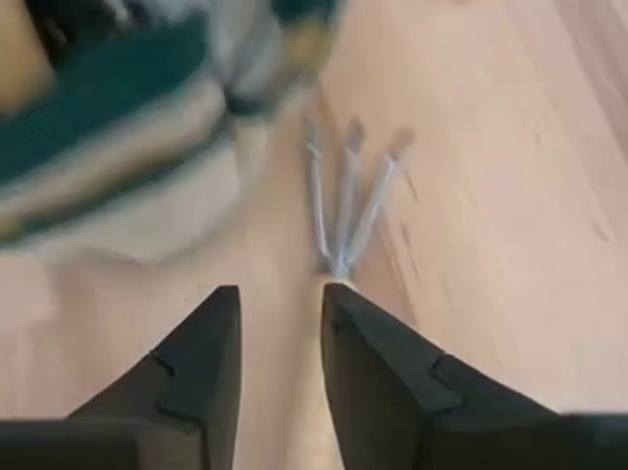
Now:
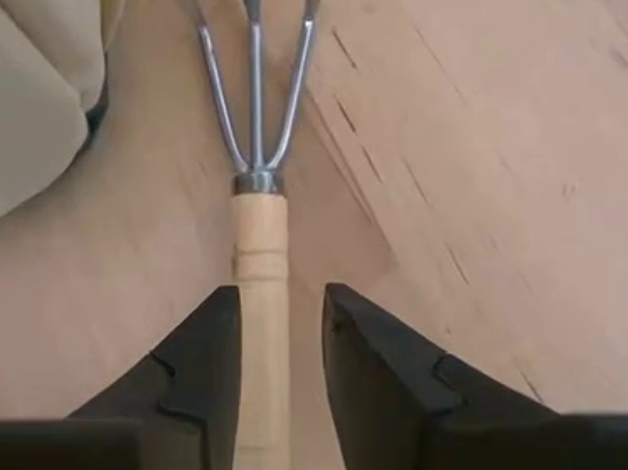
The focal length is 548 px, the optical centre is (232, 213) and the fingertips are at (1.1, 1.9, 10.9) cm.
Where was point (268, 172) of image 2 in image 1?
[346, 265]
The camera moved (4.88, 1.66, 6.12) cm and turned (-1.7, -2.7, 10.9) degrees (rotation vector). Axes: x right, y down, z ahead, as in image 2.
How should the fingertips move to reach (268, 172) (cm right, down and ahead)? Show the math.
In image 1: (346, 265)
Lens distortion: small
Corrected for the turn = (346, 265) rotated by (1.7, 2.7, -10.9) degrees = (379, 224)
Shift in x = 379 - 268 = 111 px
Pixels from centre = 379 - 232 = 147 px
Depth = (focal length * move right - pixels from centre * move ahead) / shift = (548 * 4.88 - 147 * 6.12) / 111 = (2674.24 - 899.64) / 111 = 1774.6 / 111 = 16.0 cm
Right of the camera = (x - centre x) * depth / focal length = (268 - 232) * 16.0 / 548 = 1.1 cm
Down from the camera = (y - centre y) * depth / focal length = (172 - 213) * 16.0 / 548 = -1.2 cm
Offset = (right, down, depth) - fingertips = (1.1, -1.2, 16.0) - (1.1, 1.9, 10.9) = (0.0, -3.1, 5.1) cm
Is that point where the fingertips would close? no
